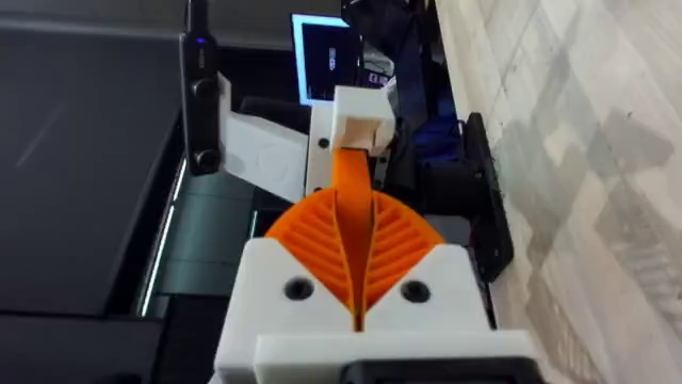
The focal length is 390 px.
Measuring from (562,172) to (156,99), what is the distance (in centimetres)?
344.5

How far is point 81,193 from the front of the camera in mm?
2543

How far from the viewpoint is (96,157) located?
274.3 centimetres

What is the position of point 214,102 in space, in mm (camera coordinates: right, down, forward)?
(-112, -72, 334)

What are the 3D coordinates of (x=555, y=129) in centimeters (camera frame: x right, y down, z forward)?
(17.1, -4.6, 31.7)

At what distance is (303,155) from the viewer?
0.30 metres

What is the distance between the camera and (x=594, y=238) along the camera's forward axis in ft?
0.85

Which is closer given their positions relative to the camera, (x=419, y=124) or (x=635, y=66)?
(x=635, y=66)

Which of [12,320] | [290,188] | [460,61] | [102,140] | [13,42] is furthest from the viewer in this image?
[13,42]

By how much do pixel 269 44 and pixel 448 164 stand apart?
3.66 meters

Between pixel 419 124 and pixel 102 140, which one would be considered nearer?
pixel 419 124

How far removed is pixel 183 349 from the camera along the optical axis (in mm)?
1463

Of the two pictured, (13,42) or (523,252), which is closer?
(523,252)

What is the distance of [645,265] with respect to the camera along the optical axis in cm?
21.5

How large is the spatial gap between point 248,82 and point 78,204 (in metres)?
1.83

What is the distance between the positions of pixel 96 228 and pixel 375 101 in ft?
8.77

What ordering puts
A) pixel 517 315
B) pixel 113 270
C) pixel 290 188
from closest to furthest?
pixel 290 188 → pixel 517 315 → pixel 113 270

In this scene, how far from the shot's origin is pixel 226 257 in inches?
123.83

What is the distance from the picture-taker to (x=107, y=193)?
258.1 centimetres

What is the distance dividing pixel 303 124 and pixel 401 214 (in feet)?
0.75

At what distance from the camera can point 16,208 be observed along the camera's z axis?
94.88 inches

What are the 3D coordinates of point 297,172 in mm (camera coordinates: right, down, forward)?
(-38, -11, 308)

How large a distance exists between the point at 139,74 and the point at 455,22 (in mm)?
3351
